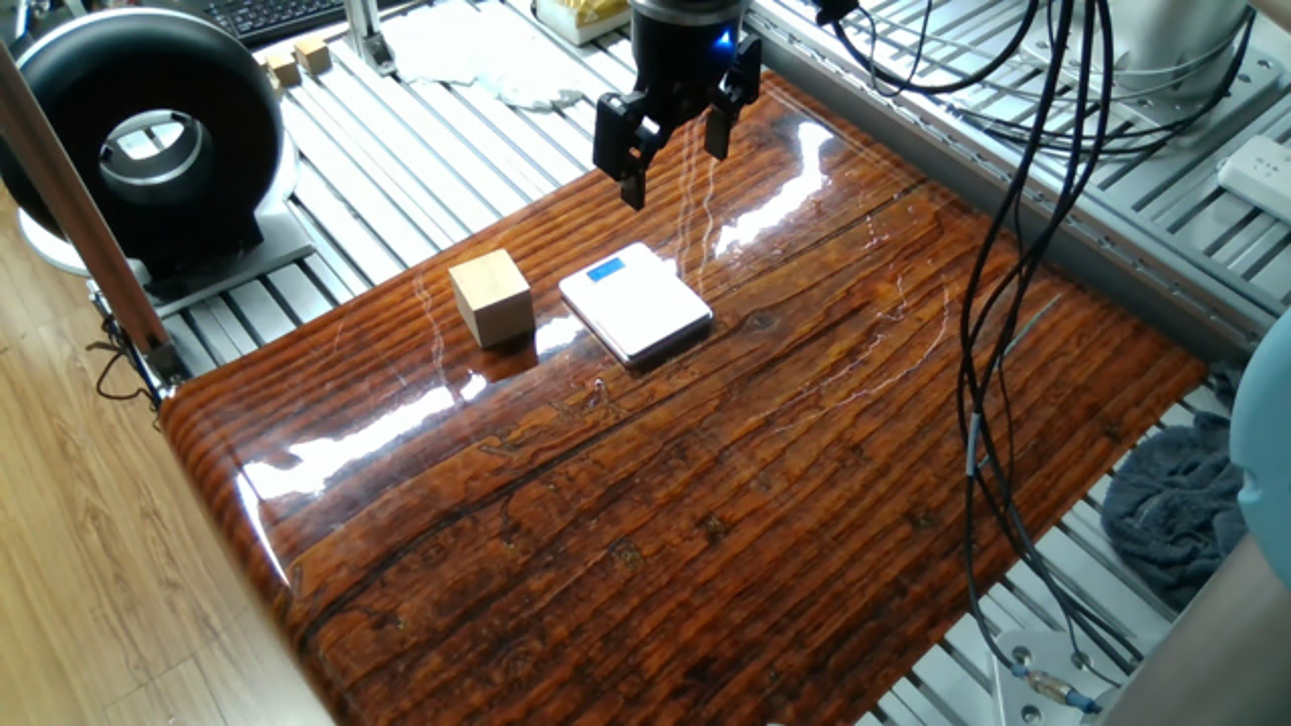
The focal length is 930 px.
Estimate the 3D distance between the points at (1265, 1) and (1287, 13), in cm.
1.1
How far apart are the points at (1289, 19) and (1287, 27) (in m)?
0.007
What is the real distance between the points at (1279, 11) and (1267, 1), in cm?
0.6
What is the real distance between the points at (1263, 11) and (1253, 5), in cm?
0.5
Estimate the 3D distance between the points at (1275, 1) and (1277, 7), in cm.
0.3
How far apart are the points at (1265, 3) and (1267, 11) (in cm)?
0.5
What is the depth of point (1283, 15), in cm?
35.7
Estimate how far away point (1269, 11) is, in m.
0.363
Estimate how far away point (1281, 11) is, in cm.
35.6
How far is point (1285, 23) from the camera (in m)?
0.360
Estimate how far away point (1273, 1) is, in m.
0.355
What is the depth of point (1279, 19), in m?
0.362
